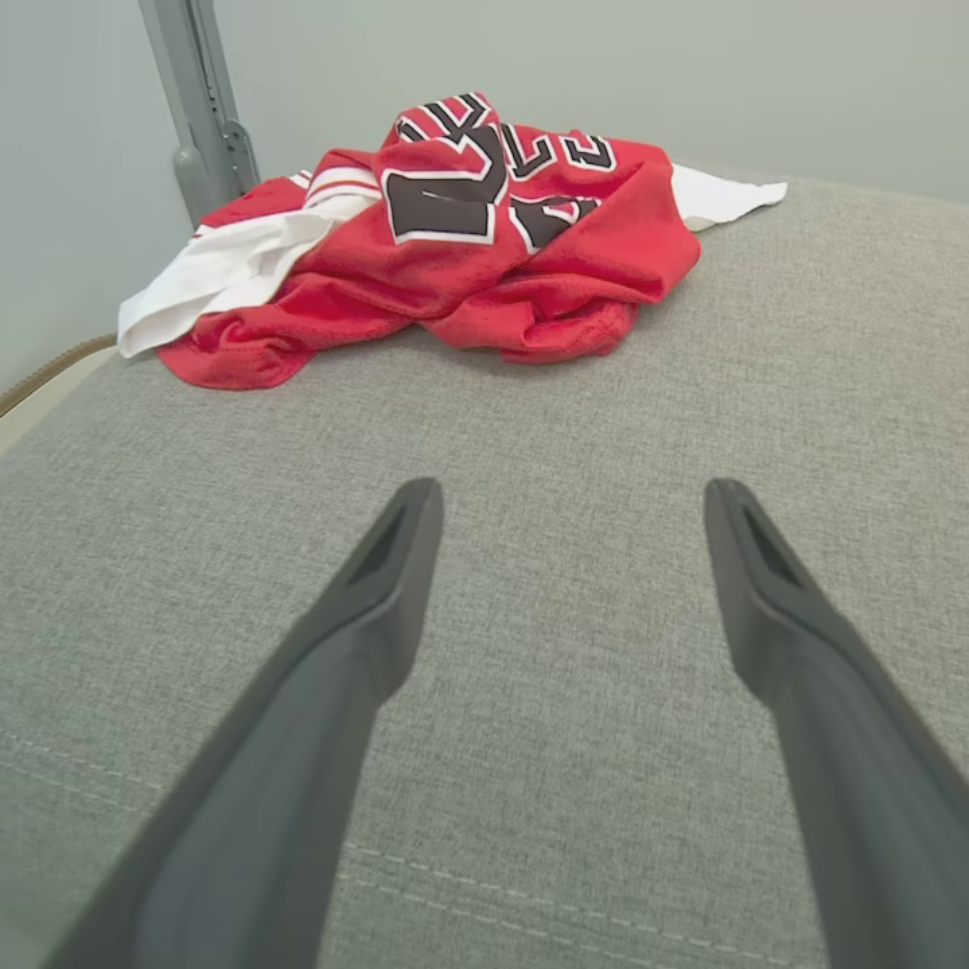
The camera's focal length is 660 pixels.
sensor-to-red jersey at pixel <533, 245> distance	25.6cm.
